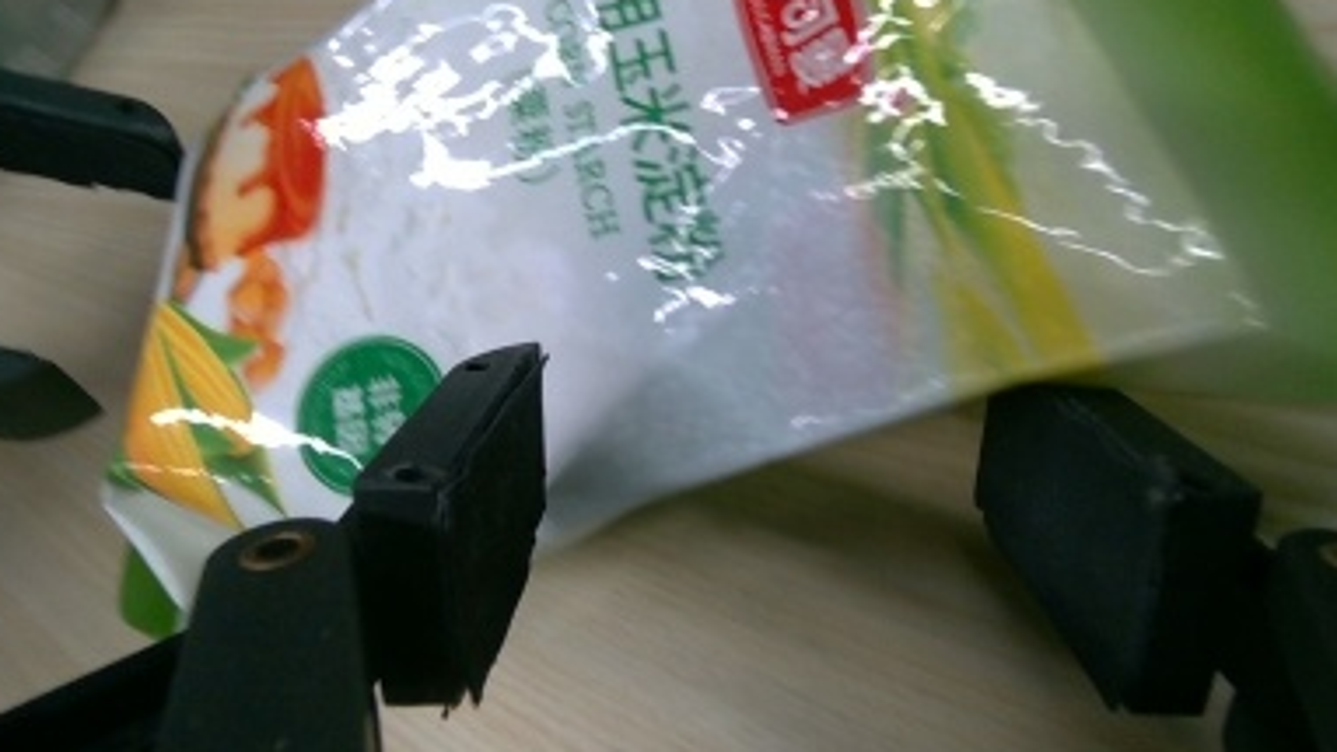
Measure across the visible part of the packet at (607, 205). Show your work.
Real span ~ 16.0 cm
Opposite edges: (146, 349), (1101, 52)
Apparent span = sqrt((1101 - 146)**2 + (349 - 52)**2) = 1000 px
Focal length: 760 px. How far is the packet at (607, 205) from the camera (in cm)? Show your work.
Distance from the camera = focal length * real span / apparent span = 760 * 16.0 / 1000 = 12.2 cm
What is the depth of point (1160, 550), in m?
0.064
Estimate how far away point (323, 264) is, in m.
0.128
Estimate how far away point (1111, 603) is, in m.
0.070
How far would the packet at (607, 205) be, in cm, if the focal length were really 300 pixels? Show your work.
Distance from the camera = focal length * real span / apparent span = 300 * 16.0 / 1000 = 4.8 cm
